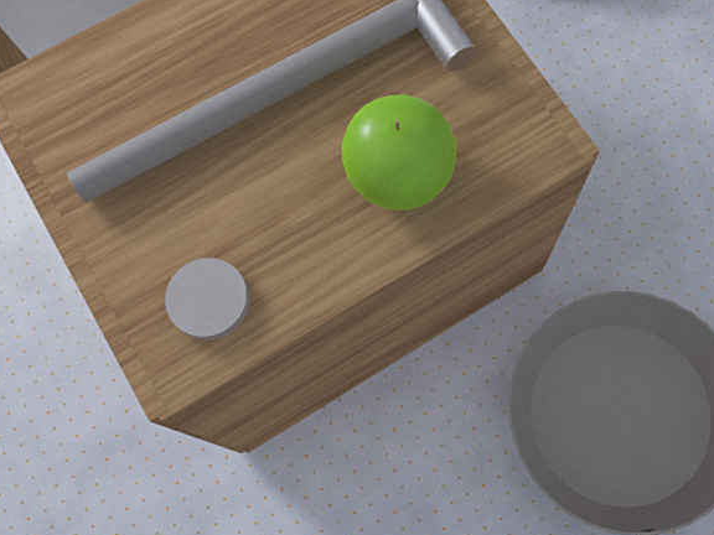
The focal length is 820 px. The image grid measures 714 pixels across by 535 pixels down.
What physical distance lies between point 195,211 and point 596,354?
0.454 metres

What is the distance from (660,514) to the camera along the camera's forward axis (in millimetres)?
773

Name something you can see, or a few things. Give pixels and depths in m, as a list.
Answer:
- hammer (285, 82): 0.616 m
- cap (207, 299): 0.582 m
- pan (631, 417): 0.820 m

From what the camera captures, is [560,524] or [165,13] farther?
[560,524]

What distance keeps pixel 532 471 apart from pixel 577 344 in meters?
0.149

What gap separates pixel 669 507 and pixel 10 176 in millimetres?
794

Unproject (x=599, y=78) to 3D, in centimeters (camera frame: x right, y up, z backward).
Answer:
(28.3, 22.1, -94.0)

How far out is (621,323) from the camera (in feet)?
2.779

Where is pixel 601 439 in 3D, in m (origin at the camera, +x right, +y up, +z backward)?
(0.250, -0.175, -0.817)

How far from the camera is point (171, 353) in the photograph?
585mm

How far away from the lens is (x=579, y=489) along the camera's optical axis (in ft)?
2.638

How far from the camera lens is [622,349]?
0.842 meters

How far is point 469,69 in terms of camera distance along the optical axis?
0.632 m

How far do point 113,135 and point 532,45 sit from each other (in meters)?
0.532

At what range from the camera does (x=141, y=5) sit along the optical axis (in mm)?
671

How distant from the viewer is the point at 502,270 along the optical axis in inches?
30.02
